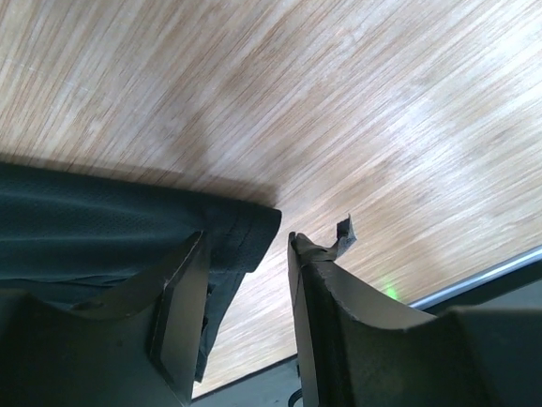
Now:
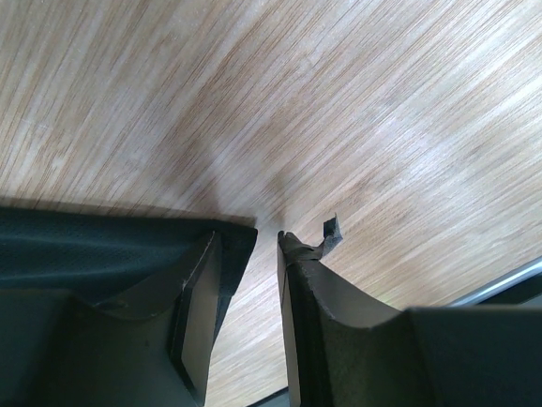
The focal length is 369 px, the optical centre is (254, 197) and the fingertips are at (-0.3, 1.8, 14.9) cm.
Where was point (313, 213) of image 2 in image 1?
[336, 189]
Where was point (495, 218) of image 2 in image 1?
[510, 202]
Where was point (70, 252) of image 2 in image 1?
[96, 217]
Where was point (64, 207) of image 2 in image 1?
[96, 171]
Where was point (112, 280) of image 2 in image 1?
[135, 246]
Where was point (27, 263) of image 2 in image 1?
[56, 224]
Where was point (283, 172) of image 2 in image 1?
[313, 146]
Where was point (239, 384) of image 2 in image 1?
[244, 353]
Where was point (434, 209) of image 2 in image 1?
[453, 191]
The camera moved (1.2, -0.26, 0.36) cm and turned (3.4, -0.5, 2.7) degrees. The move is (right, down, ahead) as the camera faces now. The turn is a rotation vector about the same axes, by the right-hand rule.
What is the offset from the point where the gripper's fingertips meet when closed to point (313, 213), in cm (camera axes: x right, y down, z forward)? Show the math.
Match in image 1: (336, 189)
Lens distortion: small
Without the rotation = (336, 189) rotated by (-3.4, 0.5, -2.7) degrees = (339, 207)
Shift in x = 339 − 313 = 26 px
Pixels from centre = 339 − 254 = 85 px
Depth = (focal length × move right − pixels from centre × move ahead) ÷ shift = (369 × 1.2 − 85 × 0.36) ÷ 26 = (442.8 − 30.6) ÷ 26 = 412.2 ÷ 26 = 15.9 cm
Right of the camera = (x − centre x) × depth ÷ focal length = (313 − 254) × 15.9 ÷ 369 = 2.5 cm
Down from the camera = (y − centre y) × depth ÷ focal length = (213 − 197) × 15.9 ÷ 369 = 0.7 cm
Offset = (right, down, depth) − fingertips = (2.5, 0.7, 15.9) − (-0.3, 1.8, 14.9) = (2.8, -1.1, 1.0) cm
Between the fingers? maybe
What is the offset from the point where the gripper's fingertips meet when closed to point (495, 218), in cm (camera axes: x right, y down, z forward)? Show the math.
Match in image 1: (510, 202)
Lens distortion: small
Without the rotation = (510, 202) rotated by (-3.4, 0.5, -2.7) degrees = (516, 212)
Shift in x = 516 − 495 = 21 px
Pixels from centre = 516 − 254 = 262 px
Depth = (focal length × move right − pixels from centre × move ahead) ÷ shift = (369 × 1.2 − 262 × 0.36) ÷ 21 = (442.8 − 94.32) ÷ 21 = 348.48 ÷ 21 = 16.6 cm
Right of the camera ≈ 11.0 cm
Down from the camera ≈ 0.9 cm
Offset = (right, down, depth) − fingertips = (11.0, 0.9, 16.6) − (-0.3, 1.8, 14.9) = (11.3, -0.9, 1.7) cm
Between the fingers? no
